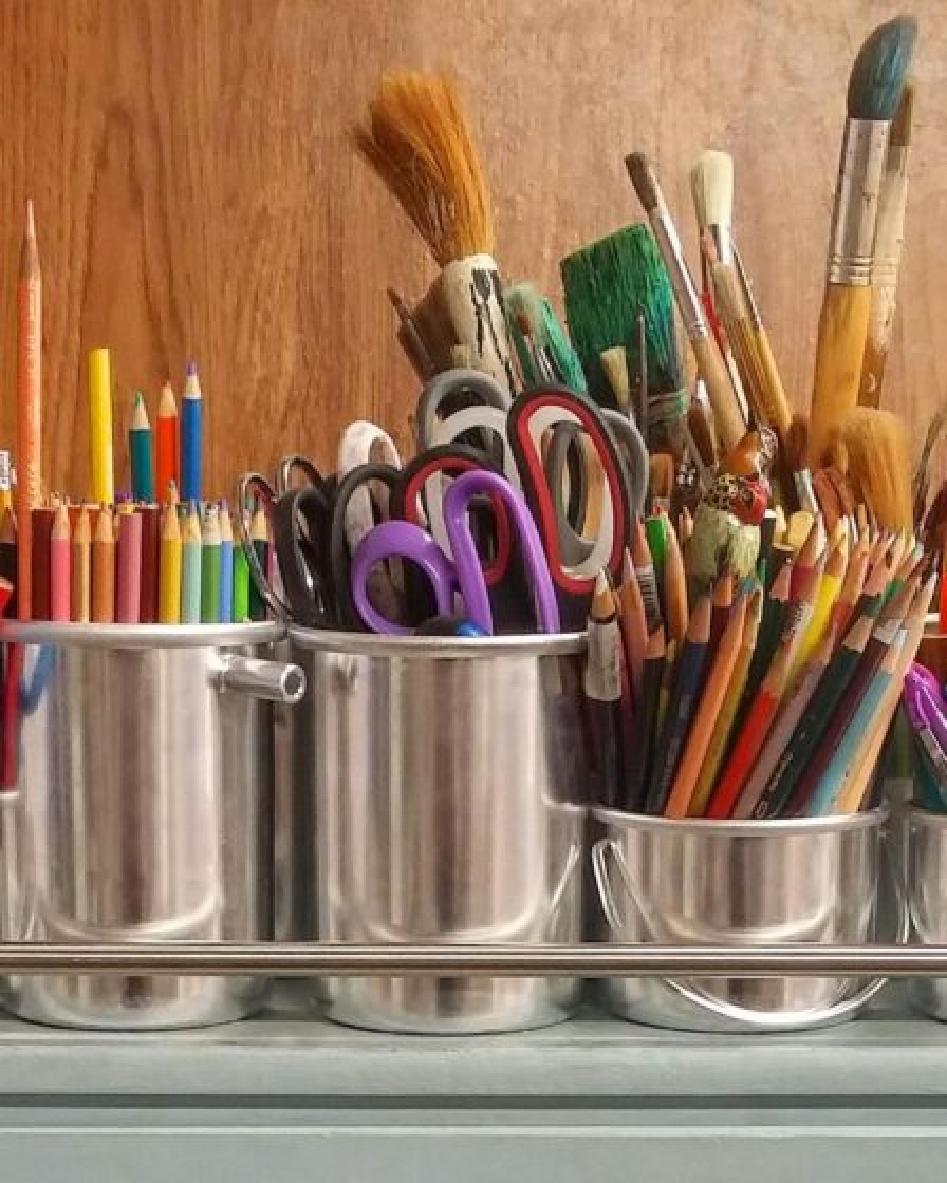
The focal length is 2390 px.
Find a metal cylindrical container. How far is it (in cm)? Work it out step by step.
Location: (447, 816)
Endpoints: (434, 639), (463, 1031)
Span in the image = √((463 − 434)² + (1031 − 639)²) = 393 px
Physical span ≈ 14.0 cm
Depth = focal length × physical span / span in the image = 2390 × 14.0 / 393 = 85.1 cm
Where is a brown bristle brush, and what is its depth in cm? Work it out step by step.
Location: (442, 201)
Endpoints: (396, 70), (510, 391)
Span in the image = √((510 − 396)² + (391 − 70)²) = 341 px
Physical span ≈ 13.2 cm
Depth = focal length × physical span / span in the image = 2390 × 13.2 / 341 = 92.5 cm
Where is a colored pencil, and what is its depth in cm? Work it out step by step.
Location: (28, 404)
Endpoints: (24, 620), (28, 201)
Span in the image = √((28 − 24)² + (620 − 201)²) = 419 px
Physical span ≈ 15.0 cm
Depth = focal length × physical span / span in the image = 2390 × 15.0 / 419 = 85.6 cm
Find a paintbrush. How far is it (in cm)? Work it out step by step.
Location: (855, 224)
Endpoints: (821, 457), (888, 22)
Span in the image = √((888 − 821)² + (457 − 22)²) = 440 px
Physical span ≈ 17.0 cm
Depth = focal length × physical span / span in the image = 2390 × 17.0 / 440 = 92.3 cm
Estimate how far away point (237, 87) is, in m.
1.074
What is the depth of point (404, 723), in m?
0.847
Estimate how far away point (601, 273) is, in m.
0.931
